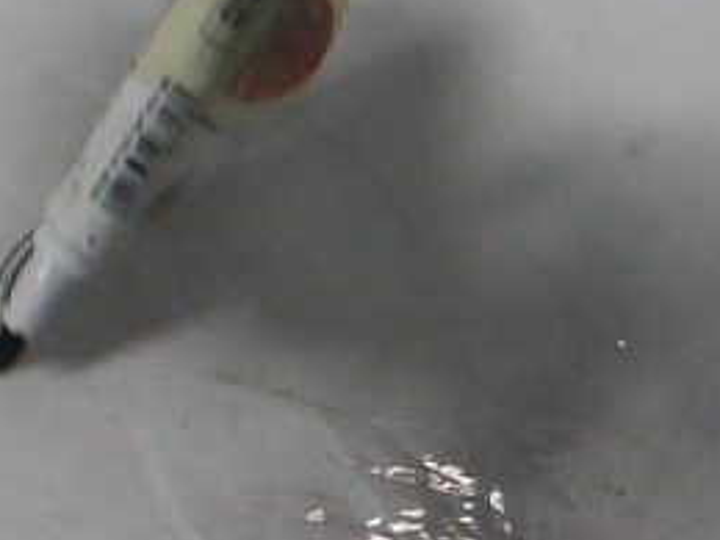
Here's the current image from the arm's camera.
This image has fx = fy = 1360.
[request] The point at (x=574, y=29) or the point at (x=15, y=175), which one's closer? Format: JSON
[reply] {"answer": "point at (x=15, y=175)"}
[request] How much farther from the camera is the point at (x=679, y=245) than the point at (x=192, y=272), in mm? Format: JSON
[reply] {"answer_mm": 83}
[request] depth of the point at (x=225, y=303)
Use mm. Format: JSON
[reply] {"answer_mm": 268}
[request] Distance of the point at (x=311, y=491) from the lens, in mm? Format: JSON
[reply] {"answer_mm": 257}
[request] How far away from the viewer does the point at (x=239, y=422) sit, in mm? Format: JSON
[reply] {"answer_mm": 256}
